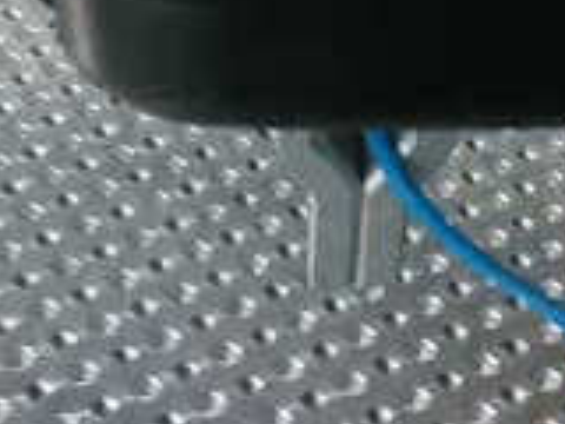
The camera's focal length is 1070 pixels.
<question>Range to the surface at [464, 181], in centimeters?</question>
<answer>The depth is 41.3 centimeters.</answer>
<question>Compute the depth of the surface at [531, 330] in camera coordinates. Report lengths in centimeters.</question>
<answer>Close to 36.1 centimeters.</answer>
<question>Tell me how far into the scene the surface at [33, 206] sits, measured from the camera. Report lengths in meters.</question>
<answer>I'd say 0.376 meters.</answer>
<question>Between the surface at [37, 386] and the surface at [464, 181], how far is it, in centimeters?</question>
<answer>Around 18.1 centimeters.</answer>
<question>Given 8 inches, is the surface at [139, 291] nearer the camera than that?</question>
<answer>No.</answer>
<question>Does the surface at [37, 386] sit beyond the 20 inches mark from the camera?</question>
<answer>No.</answer>
